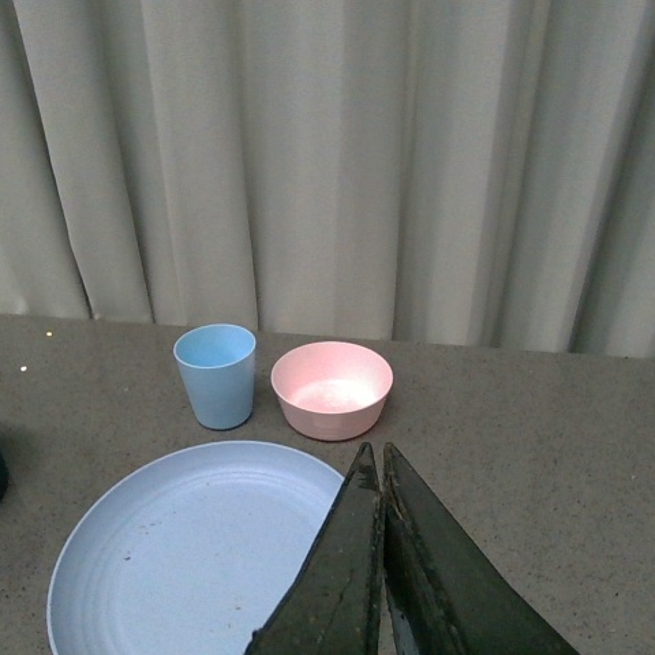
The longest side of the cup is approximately 0.104 meters.
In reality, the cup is 0.068 meters wide.
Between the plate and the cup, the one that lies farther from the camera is the cup.
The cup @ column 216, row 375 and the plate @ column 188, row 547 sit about 0.146 meters from each other.
